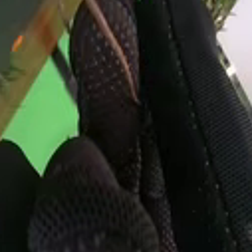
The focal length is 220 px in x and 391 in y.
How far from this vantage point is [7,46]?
27.6 centimetres

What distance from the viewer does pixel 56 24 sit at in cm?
39.6

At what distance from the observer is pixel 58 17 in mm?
387

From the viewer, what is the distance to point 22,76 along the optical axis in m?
0.372

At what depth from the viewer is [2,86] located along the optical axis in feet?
1.055

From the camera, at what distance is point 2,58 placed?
281mm

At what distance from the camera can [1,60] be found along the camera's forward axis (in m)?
0.281

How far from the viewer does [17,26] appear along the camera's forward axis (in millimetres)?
274

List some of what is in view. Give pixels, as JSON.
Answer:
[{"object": "thin brown stem", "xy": [106, 32]}]
